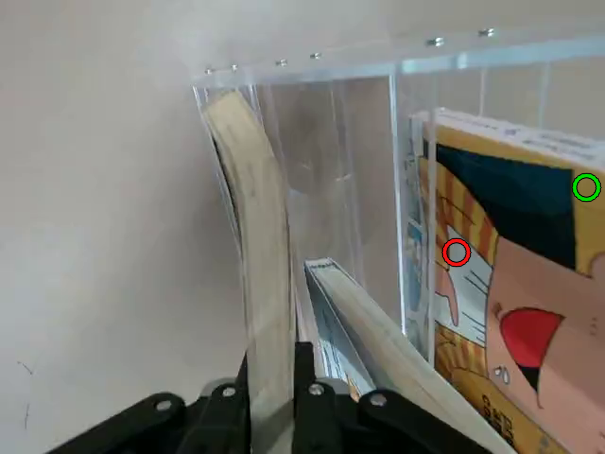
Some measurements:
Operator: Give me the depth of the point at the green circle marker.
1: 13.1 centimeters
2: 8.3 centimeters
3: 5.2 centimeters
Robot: 2: 8.3 centimeters
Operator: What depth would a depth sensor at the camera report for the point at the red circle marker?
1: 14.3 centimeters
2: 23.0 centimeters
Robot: 1: 14.3 centimeters
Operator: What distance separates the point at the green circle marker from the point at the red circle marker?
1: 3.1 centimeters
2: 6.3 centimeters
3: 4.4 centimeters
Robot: 2: 6.3 centimeters
